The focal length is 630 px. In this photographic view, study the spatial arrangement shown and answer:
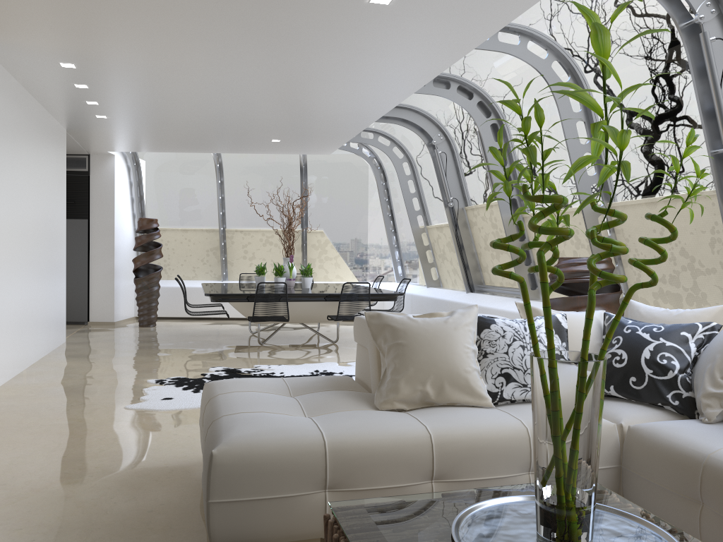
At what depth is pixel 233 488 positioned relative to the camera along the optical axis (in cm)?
241

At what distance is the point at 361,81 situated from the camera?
603 centimetres

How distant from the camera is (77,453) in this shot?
12.4 ft

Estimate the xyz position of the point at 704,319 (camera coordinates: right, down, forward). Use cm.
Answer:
(185, 26, 337)

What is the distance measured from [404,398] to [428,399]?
0.39 ft

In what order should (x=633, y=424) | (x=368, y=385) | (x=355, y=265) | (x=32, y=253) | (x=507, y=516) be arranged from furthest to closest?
(x=355, y=265) > (x=32, y=253) > (x=368, y=385) > (x=633, y=424) > (x=507, y=516)

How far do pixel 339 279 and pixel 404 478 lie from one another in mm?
9667

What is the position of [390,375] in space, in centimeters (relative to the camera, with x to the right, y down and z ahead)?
(14, 51, 308)

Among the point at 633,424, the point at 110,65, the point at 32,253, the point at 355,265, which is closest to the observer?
the point at 633,424

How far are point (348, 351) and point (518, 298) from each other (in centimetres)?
224

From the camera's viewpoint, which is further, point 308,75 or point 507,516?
point 308,75

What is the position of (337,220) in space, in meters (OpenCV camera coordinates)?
(-0.46, -0.96, 11.91)

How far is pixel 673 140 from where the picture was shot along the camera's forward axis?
491 cm

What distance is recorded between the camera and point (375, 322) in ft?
10.8

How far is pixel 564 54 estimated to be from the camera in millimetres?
5595

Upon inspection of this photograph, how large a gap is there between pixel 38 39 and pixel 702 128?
16.4 feet

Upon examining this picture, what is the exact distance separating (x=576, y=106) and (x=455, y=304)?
341 centimetres

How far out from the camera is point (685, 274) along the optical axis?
5.10m

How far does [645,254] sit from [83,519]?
15.6ft

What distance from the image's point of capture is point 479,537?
1.75m

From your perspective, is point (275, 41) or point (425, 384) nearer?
point (425, 384)

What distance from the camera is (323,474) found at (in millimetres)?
2504

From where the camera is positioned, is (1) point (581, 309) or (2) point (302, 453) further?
(1) point (581, 309)
